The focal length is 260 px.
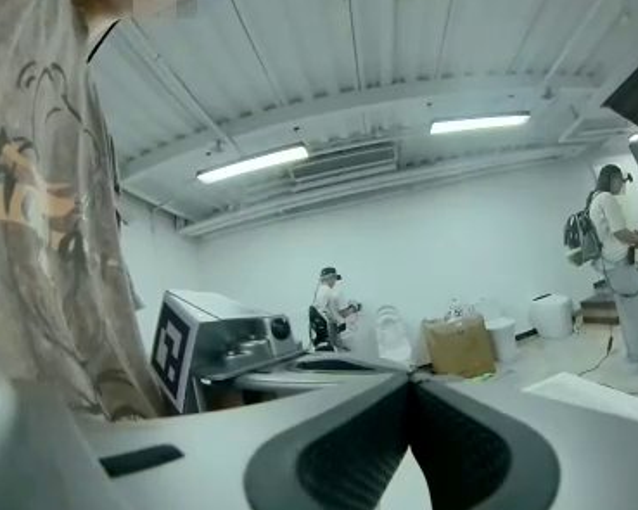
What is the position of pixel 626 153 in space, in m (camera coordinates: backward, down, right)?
(-2.427, -1.982, 5.534)

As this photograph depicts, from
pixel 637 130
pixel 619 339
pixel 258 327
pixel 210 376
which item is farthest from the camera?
pixel 637 130

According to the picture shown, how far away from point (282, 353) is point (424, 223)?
3.533 m

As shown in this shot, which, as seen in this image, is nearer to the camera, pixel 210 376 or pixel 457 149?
pixel 210 376

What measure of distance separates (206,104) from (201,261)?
261.2 centimetres

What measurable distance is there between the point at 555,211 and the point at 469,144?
176.2 cm

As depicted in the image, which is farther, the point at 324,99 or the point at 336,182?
the point at 336,182

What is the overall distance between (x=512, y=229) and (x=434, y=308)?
5.417 ft

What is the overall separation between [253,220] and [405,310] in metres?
2.557

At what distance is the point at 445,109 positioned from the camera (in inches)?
93.53

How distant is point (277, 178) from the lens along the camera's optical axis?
3.492 meters

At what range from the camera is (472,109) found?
7.724 ft

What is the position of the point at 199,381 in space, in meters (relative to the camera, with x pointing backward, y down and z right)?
(-0.168, 0.081, -0.082)

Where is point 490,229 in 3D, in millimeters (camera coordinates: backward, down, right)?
(-3099, -364, 2363)

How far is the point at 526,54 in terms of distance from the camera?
1519 mm

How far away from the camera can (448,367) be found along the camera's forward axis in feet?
7.470

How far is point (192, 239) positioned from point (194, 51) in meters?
2.950

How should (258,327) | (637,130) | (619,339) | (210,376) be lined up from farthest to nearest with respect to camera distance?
(637,130), (619,339), (258,327), (210,376)

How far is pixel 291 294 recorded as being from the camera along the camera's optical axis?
376.6cm

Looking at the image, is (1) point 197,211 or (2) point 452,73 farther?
(1) point 197,211

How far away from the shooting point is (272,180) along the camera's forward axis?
138.08 inches

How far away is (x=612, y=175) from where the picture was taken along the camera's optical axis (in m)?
1.080

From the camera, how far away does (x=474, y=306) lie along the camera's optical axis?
2.855 meters
